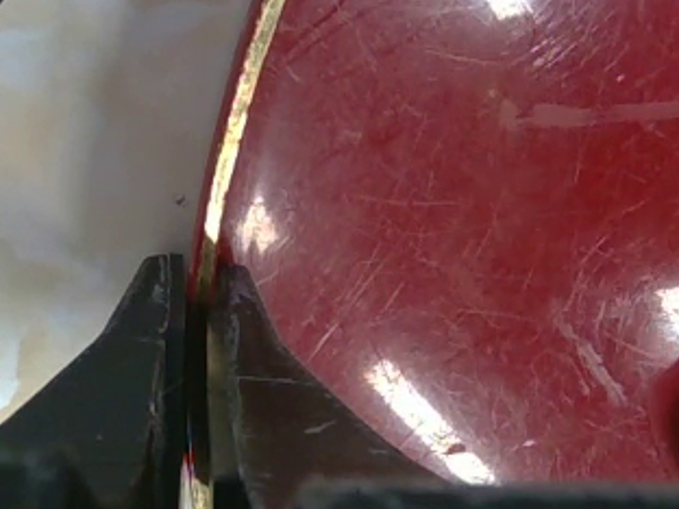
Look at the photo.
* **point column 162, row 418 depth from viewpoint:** 3.3 inches
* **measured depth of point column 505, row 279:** 6.7 inches
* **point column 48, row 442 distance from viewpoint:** 3.1 inches
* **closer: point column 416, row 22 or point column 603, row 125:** point column 416, row 22
